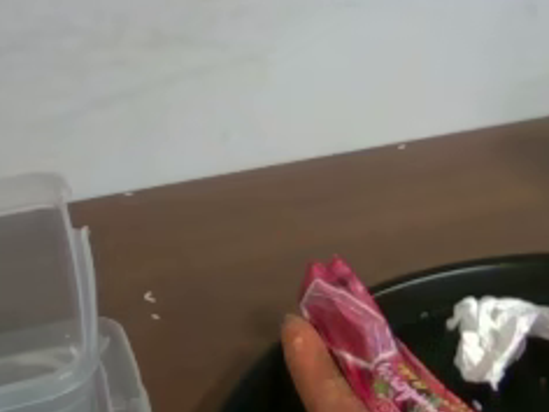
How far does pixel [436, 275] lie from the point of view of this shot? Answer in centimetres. around 43.4 cm
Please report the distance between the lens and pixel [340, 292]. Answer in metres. around 0.395 m
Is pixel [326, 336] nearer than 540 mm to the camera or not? yes
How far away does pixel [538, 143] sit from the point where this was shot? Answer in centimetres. around 65.7 cm
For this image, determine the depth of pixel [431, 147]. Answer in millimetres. around 664 mm
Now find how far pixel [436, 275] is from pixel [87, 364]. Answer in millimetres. around 245 mm
